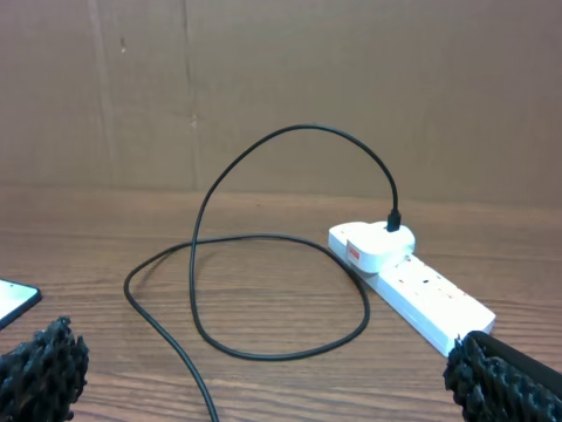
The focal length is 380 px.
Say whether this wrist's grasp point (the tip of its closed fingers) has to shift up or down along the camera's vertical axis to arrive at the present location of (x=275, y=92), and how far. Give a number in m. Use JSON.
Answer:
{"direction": "up", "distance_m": 0.214}

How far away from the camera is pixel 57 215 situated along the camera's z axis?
1.831 ft

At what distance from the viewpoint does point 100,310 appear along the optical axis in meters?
0.373

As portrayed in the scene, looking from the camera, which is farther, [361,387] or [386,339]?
[386,339]

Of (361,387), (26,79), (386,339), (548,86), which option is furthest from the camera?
(26,79)

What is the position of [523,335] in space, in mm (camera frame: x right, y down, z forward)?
(226, 116, 353)

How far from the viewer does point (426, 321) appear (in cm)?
34.4

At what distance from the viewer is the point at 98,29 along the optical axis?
55.2 centimetres

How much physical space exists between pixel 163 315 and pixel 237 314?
72mm

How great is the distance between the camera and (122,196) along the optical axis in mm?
618

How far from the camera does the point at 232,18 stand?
53.6 cm

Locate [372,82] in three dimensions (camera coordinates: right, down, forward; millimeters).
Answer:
(135, -189, 560)

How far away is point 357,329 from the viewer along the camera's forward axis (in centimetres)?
35.3

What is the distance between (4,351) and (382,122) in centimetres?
53.9

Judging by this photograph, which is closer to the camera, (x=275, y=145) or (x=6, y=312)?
(x=6, y=312)

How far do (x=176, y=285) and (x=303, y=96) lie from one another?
0.336m

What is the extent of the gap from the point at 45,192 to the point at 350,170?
51.0 cm

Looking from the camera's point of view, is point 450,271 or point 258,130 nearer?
point 450,271

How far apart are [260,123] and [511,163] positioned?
1.307 ft

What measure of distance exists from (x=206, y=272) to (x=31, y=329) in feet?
0.575

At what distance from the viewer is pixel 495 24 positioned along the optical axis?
51.8cm

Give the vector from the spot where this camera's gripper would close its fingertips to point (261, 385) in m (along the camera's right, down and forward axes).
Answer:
(-0.014, 0.103, 0.205)

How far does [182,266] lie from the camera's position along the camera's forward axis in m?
0.445

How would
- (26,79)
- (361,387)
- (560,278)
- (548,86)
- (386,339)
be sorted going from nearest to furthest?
1. (361,387)
2. (386,339)
3. (560,278)
4. (548,86)
5. (26,79)

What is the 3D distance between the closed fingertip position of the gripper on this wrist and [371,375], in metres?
0.249

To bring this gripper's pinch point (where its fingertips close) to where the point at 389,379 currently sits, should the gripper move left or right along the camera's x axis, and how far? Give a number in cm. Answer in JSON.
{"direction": "right", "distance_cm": 8.9}

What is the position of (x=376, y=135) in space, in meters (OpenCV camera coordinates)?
(0.148, -0.117, 0.593)
